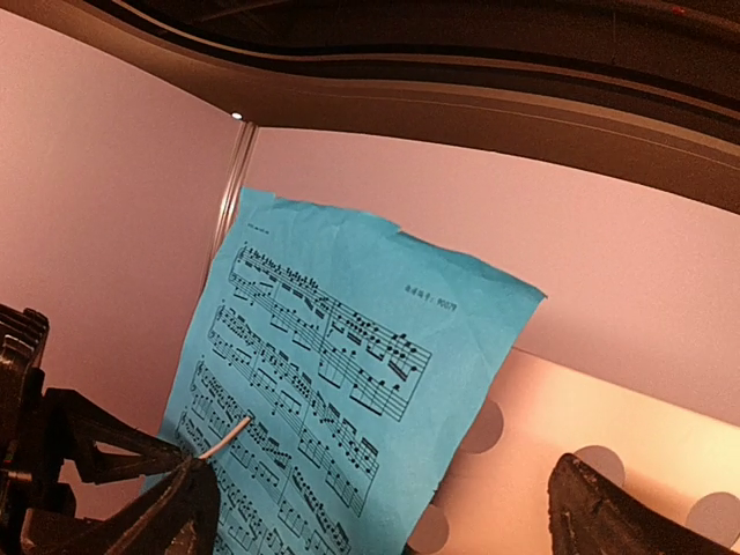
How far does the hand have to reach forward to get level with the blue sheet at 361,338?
About 6.6 cm.

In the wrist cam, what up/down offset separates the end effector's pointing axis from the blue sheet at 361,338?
Offset is 0.4 cm up.

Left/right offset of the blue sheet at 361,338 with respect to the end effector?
0.7 cm to the left or so.

